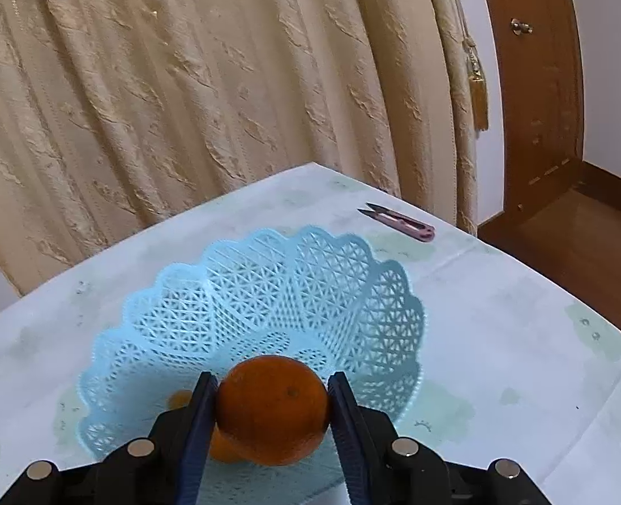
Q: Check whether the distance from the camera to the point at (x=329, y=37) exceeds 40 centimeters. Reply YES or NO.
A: YES
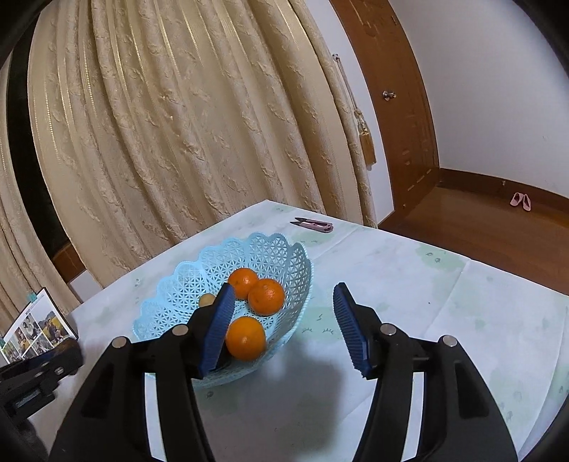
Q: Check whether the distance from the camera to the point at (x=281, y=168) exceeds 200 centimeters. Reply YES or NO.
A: NO
